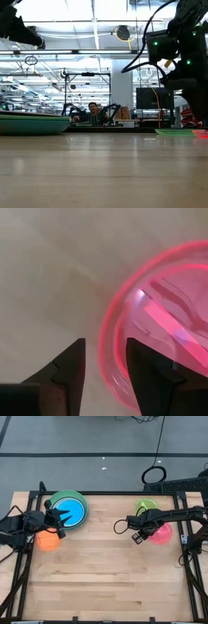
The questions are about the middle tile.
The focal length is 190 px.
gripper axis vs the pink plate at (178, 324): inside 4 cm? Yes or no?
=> No
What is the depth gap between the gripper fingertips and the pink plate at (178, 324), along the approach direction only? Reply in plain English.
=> 4.3 cm more.
